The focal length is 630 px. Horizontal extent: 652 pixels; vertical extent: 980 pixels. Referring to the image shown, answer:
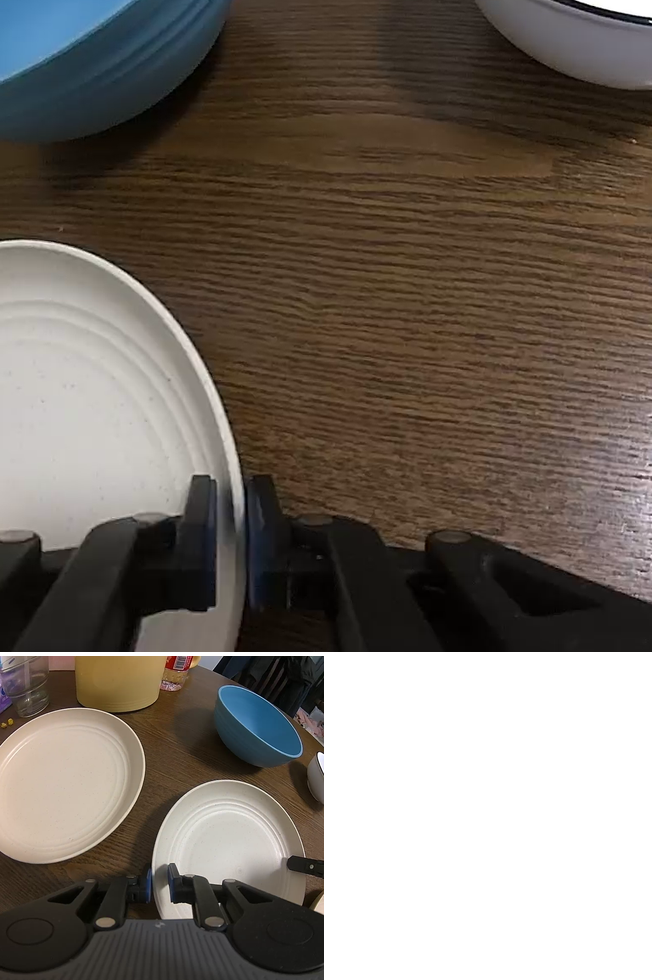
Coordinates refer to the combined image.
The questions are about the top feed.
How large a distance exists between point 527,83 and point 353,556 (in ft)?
0.624

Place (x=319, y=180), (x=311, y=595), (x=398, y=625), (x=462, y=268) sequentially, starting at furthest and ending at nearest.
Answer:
1. (x=319, y=180)
2. (x=462, y=268)
3. (x=311, y=595)
4. (x=398, y=625)

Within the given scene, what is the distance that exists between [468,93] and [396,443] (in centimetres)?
12.8

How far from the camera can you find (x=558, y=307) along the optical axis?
183 mm

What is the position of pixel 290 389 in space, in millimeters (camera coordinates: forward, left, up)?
(190, 11, -19)

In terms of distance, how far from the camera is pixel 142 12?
0.180m

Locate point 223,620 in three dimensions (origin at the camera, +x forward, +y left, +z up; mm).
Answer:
(132, 22, -67)

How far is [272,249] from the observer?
0.209 meters

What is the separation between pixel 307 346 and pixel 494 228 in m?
0.071

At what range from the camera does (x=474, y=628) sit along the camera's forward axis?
6.9cm

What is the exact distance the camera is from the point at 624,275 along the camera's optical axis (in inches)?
7.17

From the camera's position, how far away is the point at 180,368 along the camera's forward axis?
16.0 centimetres

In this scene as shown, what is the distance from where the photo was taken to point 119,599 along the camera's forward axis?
7.1 cm

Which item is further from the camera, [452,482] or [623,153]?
[623,153]

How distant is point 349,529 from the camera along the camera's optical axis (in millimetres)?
98

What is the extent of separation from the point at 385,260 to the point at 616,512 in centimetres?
10.4

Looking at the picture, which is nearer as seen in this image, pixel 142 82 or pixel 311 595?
pixel 311 595

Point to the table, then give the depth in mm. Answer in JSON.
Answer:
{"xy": [482, 281], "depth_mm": 191}
